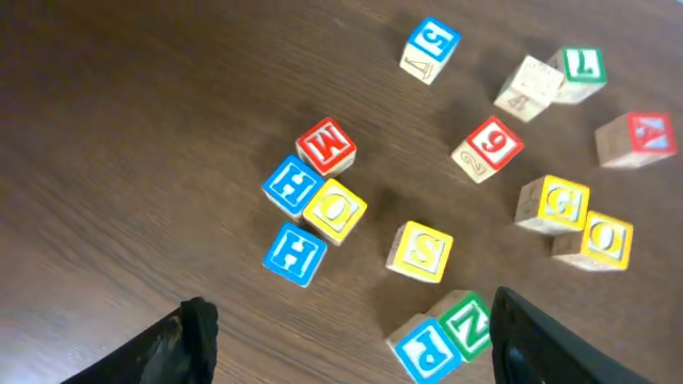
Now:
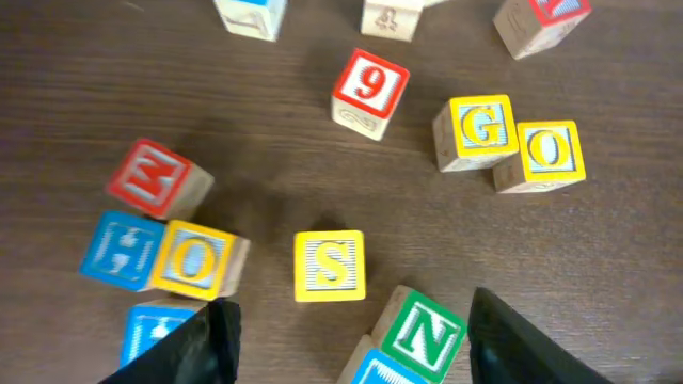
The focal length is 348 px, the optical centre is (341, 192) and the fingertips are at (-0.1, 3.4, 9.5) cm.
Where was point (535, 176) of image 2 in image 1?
[588, 252]
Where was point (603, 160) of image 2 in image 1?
[643, 268]
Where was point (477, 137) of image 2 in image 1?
[556, 208]
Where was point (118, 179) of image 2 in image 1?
[305, 137]
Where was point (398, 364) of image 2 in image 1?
[446, 336]
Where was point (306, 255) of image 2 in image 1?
[410, 237]
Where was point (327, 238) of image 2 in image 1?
[428, 232]
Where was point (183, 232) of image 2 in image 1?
[334, 188]
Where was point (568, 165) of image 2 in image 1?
[616, 255]
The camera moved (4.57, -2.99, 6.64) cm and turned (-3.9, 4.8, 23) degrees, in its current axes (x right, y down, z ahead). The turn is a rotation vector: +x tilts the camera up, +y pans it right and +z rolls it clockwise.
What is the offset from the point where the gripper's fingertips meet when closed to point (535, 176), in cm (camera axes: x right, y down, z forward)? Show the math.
Match in image 1: (588, 252)
Lens distortion: small
Without the rotation = (588, 252) rotated by (3.9, -4.8, -23) degrees = (546, 136)
Disparity in y = 136 - 176 = -40 px
Pixels from centre = 136 - 192 = -56 px
Depth = (focal length * move down - pixels from centre * move ahead) / disparity = (348 * (-2.99) - (-56) * 6.64) / (-40) = (-1040.52 - (-371.84)) / (-40) = -668.68 / (-40) = 16.7 cm
Right of the camera = (x - centre x) * depth / focal length = (535 - 341) * 16.7 / 348 = 9.3 cm
Down from the camera = (y - centre y) * depth / focal length = (176 - 192) * 16.7 / 348 = -0.8 cm
From the fingertips = (right, down, depth) - fingertips = (9.3, -0.8, 16.7) - (-0.1, 3.4, 9.5) = (9.4, -4.2, 7.2) cm
Is that point where the fingertips would close? no
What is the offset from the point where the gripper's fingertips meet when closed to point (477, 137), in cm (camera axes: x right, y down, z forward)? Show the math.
Match in image 1: (556, 208)
Lens distortion: small
Without the rotation = (556, 208) rotated by (3.9, -4.8, -23) degrees = (505, 108)
Disparity in y = 108 - 137 = -29 px
Pixels from centre = 108 - 192 = -84 px
Depth = (focal length * move down - pixels from centre * move ahead) / disparity = (348 * (-2.99) - (-84) * 6.64) / (-29) = (-1040.52 - (-557.76)) / (-29) = -482.76 / (-29) = 16.6 cm
Right of the camera = (x - centre x) * depth / focal length = (477 - 341) * 16.6 / 348 = 6.5 cm
Down from the camera = (y - centre y) * depth / focal length = (137 - 192) * 16.6 / 348 = -2.6 cm
From the fingertips = (right, down, depth) - fingertips = (6.5, -2.6, 16.6) - (-0.1, 3.4, 9.5) = (6.6, -6.0, 7.1) cm
Is that point where the fingertips would close? no
